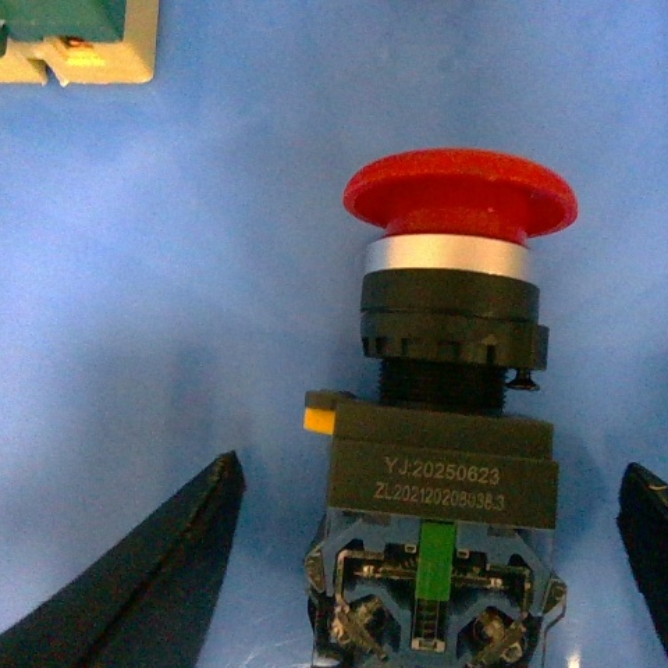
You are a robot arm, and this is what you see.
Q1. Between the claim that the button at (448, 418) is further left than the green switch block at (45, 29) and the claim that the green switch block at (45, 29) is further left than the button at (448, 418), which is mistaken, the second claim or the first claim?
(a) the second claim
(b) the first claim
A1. b

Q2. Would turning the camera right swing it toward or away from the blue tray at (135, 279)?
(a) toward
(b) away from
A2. b

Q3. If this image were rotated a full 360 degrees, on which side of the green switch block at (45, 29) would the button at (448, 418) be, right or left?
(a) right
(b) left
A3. a

